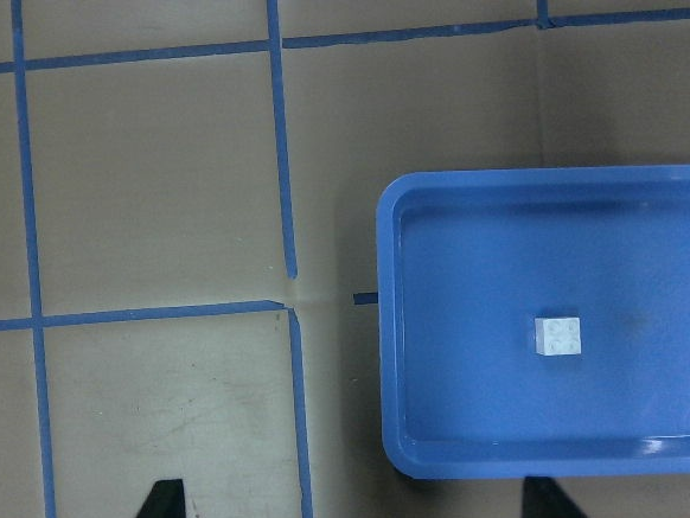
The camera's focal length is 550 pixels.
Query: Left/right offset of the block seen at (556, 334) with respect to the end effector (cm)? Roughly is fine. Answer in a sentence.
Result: Seen from the wrist camera, the block seen at (556, 334) is offset from the fingertips by 20 cm to the right.
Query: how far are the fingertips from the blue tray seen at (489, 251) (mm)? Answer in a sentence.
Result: The separation between the fingertips and the blue tray seen at (489, 251) measures 384 mm.
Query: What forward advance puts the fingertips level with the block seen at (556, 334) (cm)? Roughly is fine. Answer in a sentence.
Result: Moving straight along its axis, the tool tip reaches the level of the block seen at (556, 334) after 32 cm.
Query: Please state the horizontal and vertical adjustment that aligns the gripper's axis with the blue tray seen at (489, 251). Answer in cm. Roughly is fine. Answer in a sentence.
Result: The in-plane displacement from the gripper axis to the blue tray seen at (489, 251) amounts to 15 cm to the right and 5 cm up.
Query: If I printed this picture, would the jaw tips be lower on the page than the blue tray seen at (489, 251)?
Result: Yes.
